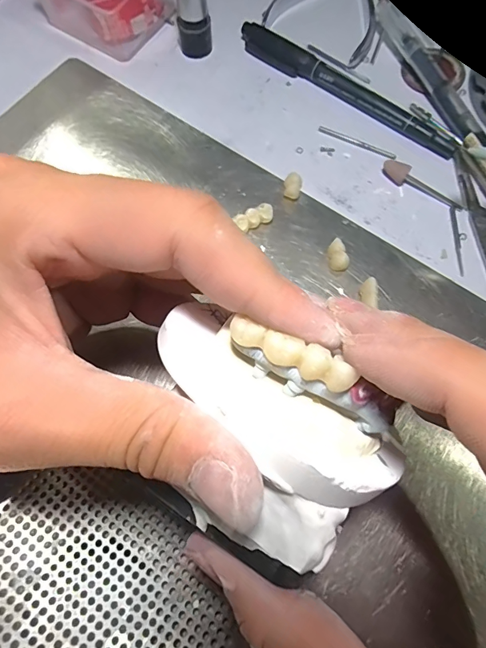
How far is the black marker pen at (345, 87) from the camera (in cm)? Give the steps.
Opposite edges: (241, 32), (454, 150)
True size parallel to the image plane ~ 13.6 cm
Apparent size = sqrt((454 - 241)**2 + (150 - 32)**2) = 244 px
Focal length ~ 410 px
Depth = focal length * true size / apparent size = 410 * 13.6 / 244 = 22.9 cm
